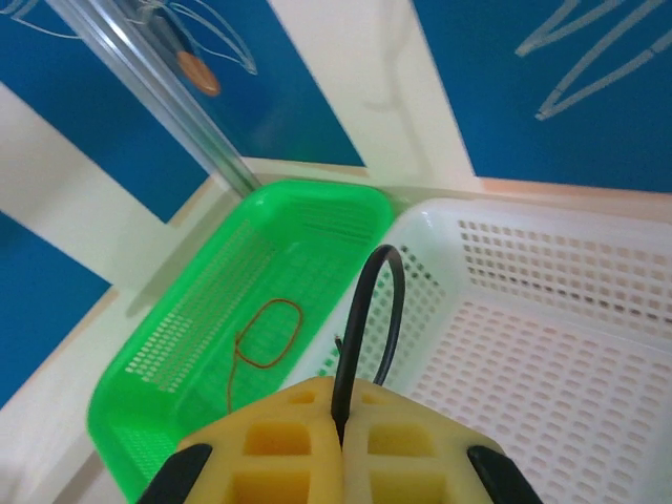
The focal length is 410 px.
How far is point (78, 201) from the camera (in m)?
0.509
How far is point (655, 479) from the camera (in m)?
0.261
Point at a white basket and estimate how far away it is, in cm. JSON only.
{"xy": [536, 338], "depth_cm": 35.8}
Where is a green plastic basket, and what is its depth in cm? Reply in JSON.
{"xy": [297, 240], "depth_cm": 60.8}
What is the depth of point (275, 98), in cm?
42.6
